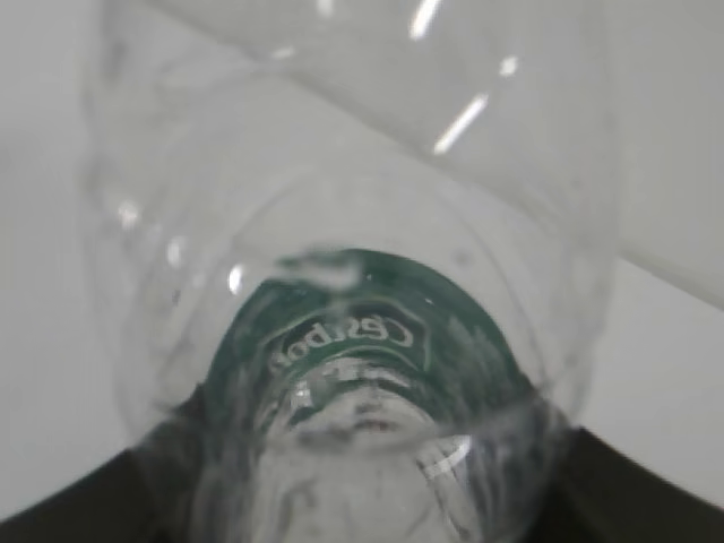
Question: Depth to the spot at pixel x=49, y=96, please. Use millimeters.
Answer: 416 mm

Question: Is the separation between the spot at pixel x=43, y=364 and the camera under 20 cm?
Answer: no

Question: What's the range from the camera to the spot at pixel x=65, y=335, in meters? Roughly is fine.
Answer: 0.29 m

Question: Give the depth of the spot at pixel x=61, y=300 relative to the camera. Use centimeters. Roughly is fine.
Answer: 31 cm

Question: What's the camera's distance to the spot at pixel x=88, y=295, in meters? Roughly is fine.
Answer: 0.31 m

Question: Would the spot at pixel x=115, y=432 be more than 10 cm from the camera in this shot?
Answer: yes

